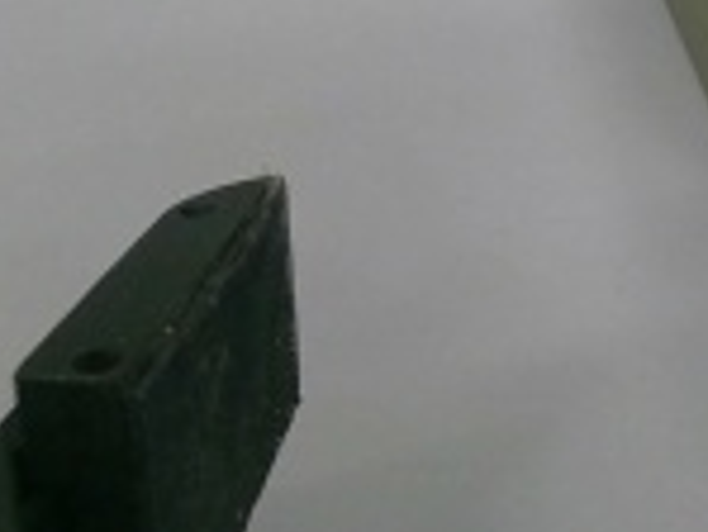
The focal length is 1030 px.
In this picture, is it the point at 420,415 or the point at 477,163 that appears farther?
the point at 477,163

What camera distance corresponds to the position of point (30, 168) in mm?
164

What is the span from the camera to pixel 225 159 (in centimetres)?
16.4

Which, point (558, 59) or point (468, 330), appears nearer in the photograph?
point (468, 330)

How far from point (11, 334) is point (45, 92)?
0.043 meters

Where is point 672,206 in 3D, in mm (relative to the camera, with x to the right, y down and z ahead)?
(51, -9, 159)

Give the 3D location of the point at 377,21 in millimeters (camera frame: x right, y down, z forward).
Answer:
(5, -43, 180)

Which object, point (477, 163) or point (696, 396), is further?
point (477, 163)

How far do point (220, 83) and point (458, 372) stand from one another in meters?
0.064

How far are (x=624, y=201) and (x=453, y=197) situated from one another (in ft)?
0.089

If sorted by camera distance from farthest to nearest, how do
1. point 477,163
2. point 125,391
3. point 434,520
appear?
point 477,163 > point 434,520 > point 125,391

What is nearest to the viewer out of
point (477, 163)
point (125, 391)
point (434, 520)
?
point (125, 391)

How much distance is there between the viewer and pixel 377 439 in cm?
14.0

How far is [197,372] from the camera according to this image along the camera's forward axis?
0.252ft

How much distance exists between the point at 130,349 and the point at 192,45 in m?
0.114

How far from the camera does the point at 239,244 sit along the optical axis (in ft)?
0.281

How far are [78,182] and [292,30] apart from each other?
4.4 cm

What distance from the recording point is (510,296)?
0.151m

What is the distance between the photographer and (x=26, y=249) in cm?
15.6

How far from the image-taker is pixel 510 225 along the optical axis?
15.7 cm

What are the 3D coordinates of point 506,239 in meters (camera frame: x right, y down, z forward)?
(0.024, -0.004, 0.156)

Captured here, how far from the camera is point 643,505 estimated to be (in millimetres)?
134
